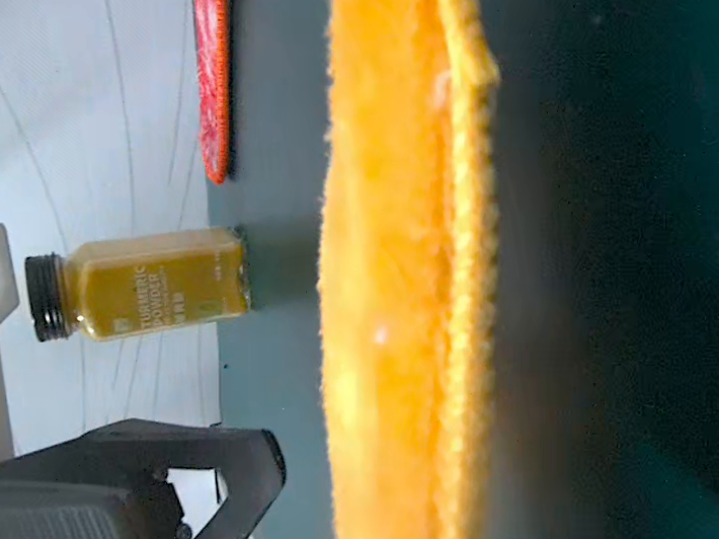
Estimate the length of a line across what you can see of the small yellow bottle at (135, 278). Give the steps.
Physical span ≈ 4.5 cm
Opposite edges: (131, 239), (142, 331)
Span in pixels = √((142 - 131)² + (331 - 239)²) = 93 px
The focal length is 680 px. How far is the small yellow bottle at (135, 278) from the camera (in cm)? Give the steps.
Depth = focal length × physical span / span in pixels = 680 × 4.5 / 93 = 32.9 cm
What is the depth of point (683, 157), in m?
0.099
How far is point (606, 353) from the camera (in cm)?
11.9
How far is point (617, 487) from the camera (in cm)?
12.0
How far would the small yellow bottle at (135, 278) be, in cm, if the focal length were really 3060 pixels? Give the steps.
Depth = focal length × physical span / span in pixels = 3060 × 4.5 / 93 = 148.1 cm
